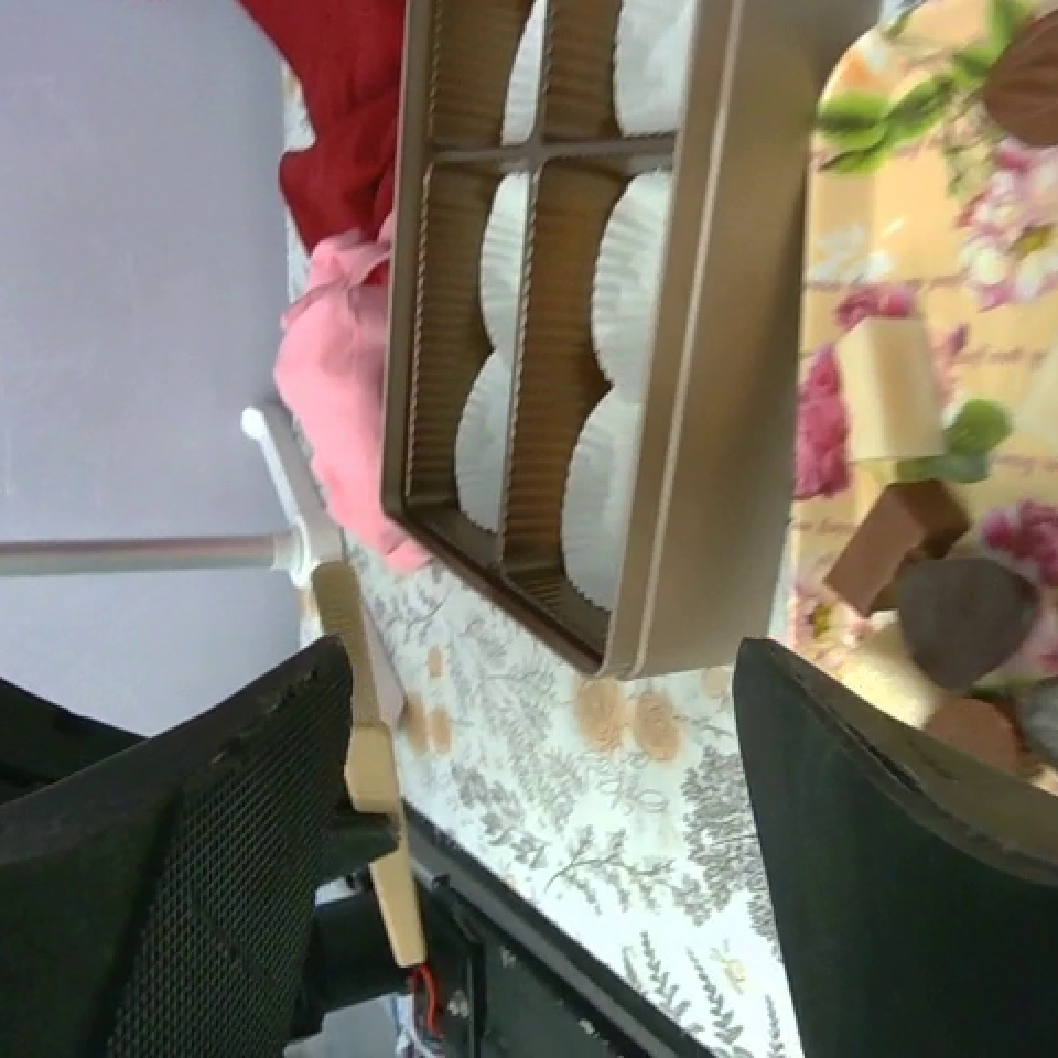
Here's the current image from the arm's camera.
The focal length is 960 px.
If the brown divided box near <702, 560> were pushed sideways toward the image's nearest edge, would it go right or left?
right

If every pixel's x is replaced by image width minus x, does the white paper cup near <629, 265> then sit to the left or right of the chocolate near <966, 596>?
right

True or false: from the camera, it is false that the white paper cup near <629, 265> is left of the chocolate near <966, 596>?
false

